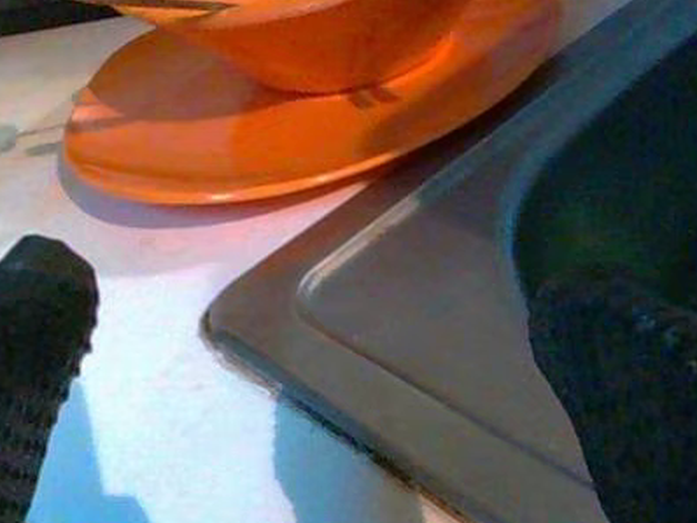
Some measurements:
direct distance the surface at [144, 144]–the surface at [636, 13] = 22 cm
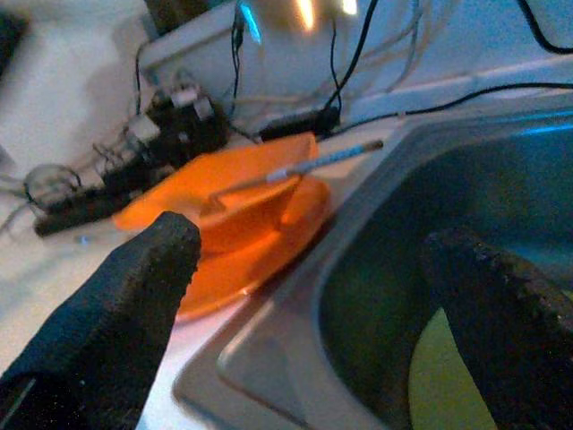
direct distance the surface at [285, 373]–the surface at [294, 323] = 4 cm
